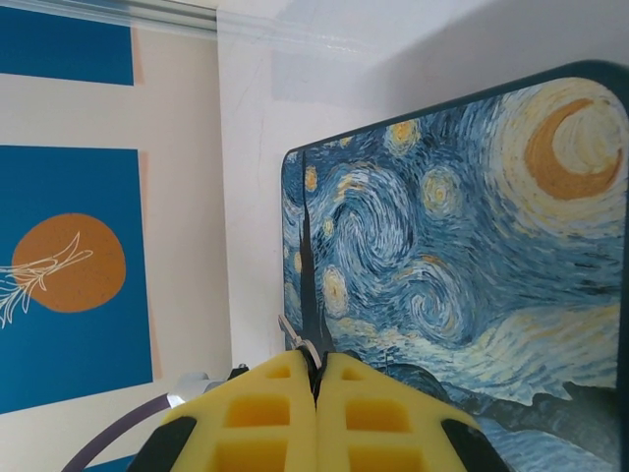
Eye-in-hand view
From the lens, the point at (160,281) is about 68.3 cm away.
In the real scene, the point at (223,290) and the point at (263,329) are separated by 25.3 cm, point to point.
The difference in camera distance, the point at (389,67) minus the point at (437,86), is 3.6 cm.
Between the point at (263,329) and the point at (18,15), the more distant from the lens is the point at (18,15).
